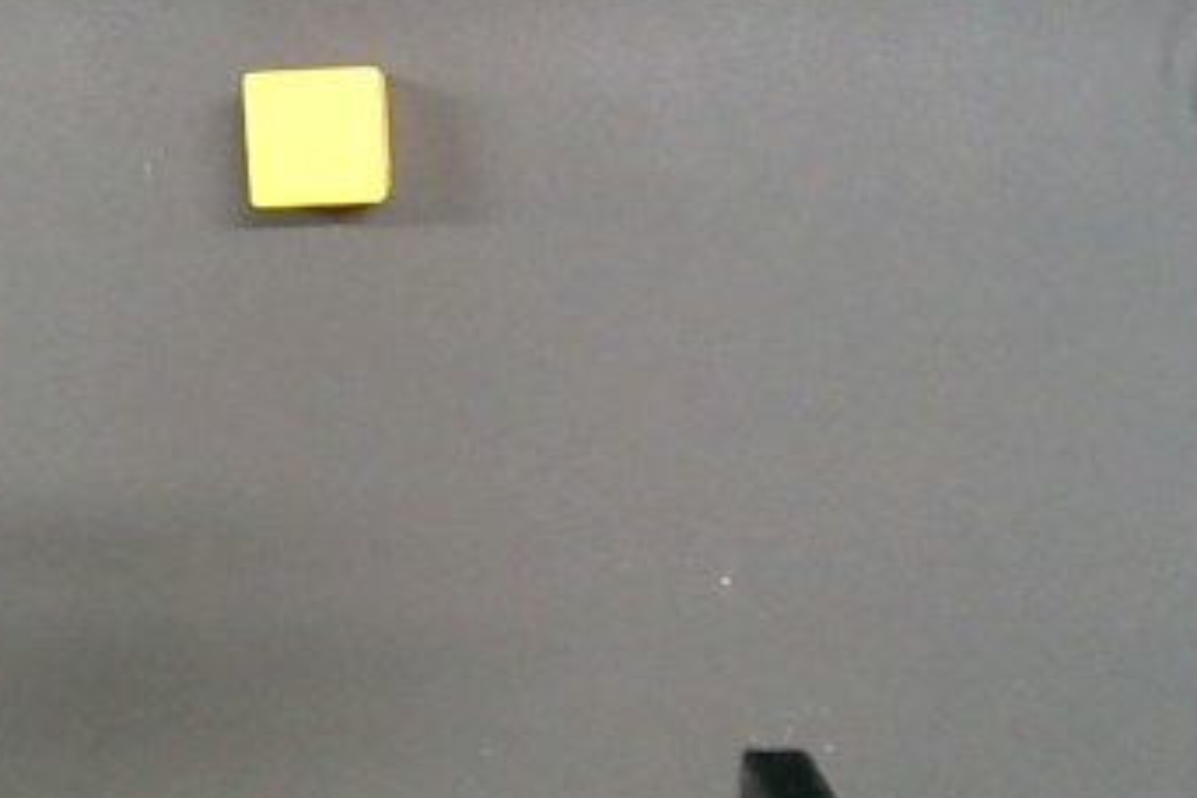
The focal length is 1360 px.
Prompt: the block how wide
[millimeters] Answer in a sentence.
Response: My estimate is 53 mm.

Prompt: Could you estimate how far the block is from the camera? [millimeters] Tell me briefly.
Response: Approximately 500 mm.

